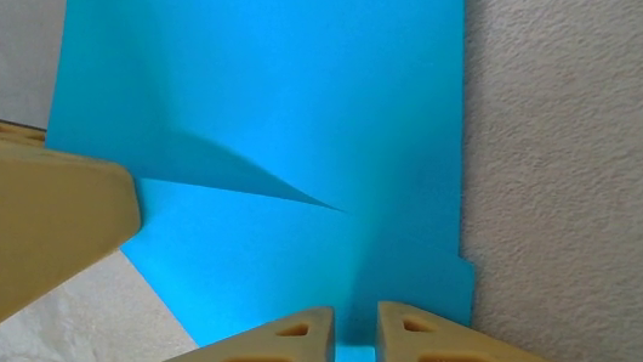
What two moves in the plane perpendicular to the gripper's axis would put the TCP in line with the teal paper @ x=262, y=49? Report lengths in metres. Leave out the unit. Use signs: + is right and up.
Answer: [-0.018, 0.049]
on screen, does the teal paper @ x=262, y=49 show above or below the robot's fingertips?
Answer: above
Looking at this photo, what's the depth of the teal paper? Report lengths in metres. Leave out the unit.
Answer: 0.090
